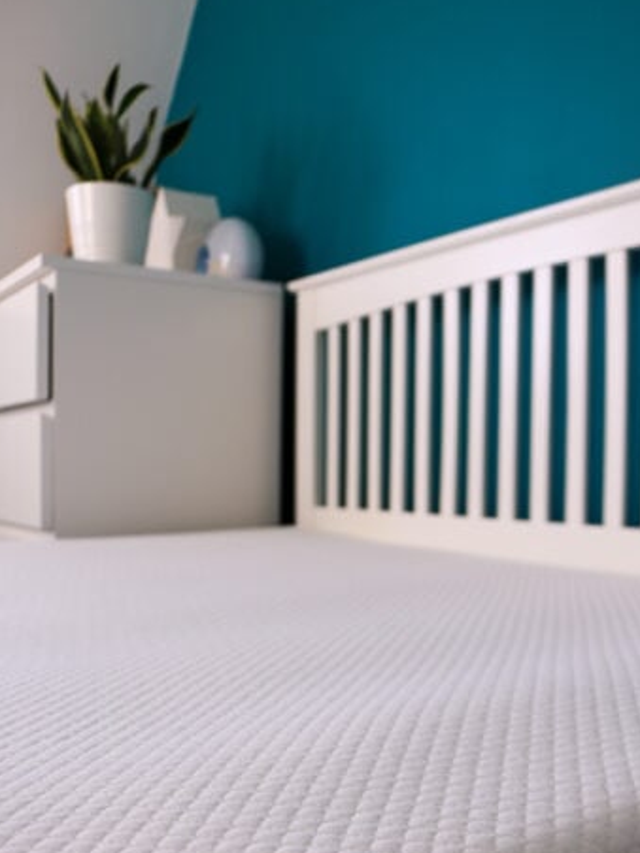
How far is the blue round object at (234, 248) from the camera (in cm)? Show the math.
Edges: (234, 217), (234, 278)
Actual size: about 12.5 cm
Size in the image = 278 - 217 = 61 px
Focal length: about 1020 px
Distance from the camera = focal length * actual size / size in the image = 1020 * 12.5 / 61 = 209.0 cm
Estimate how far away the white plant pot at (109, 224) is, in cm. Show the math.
Edges: (65, 208), (152, 208)
Actual size: about 17.5 cm
Size in the image = 152 - 65 = 87 px
Distance from the camera = focal length * actual size / size in the image = 1020 * 17.5 / 87 = 205.2 cm
